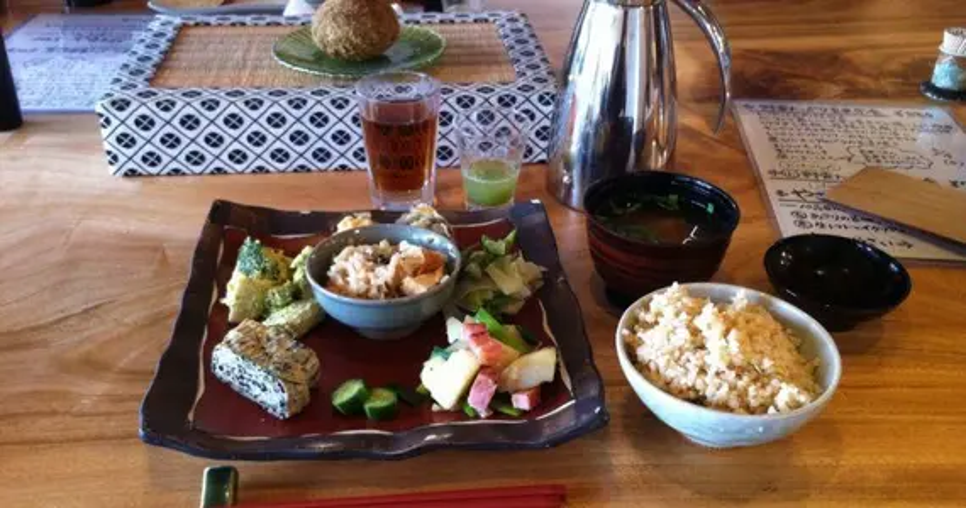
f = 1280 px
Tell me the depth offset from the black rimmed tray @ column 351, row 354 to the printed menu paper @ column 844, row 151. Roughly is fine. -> Just about 9 in.
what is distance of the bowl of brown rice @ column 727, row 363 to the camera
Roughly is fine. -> About 27 in from the camera.
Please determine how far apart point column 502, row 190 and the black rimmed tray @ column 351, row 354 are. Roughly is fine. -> Looks like 8 in.
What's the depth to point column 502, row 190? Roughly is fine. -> Approximately 35 in.
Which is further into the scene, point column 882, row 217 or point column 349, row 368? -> Point column 882, row 217 lies farther out.
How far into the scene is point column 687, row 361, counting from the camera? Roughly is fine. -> 27 in.
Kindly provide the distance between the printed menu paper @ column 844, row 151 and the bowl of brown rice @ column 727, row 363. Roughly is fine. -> Approximately 15 in.
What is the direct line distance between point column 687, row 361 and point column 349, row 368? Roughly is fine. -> I get 8 in.
